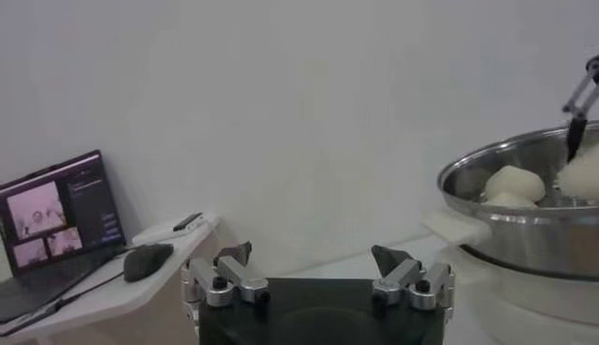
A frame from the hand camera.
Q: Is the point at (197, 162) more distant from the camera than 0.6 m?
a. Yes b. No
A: a. Yes
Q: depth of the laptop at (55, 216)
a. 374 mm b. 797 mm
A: b. 797 mm
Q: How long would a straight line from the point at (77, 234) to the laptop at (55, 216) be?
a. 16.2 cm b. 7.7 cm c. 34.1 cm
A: b. 7.7 cm
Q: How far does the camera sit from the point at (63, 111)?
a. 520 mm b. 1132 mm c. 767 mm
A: c. 767 mm
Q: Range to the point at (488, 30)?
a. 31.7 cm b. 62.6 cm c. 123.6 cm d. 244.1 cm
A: b. 62.6 cm
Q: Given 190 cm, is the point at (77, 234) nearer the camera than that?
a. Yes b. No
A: a. Yes
